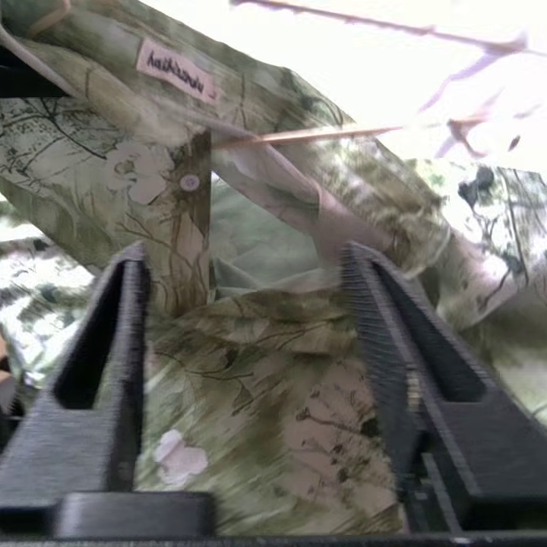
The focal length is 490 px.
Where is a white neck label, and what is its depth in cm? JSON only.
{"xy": [162, 63], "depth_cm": 23.1}
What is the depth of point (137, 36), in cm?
22.6
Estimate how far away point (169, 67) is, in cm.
23.2
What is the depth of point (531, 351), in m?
0.300
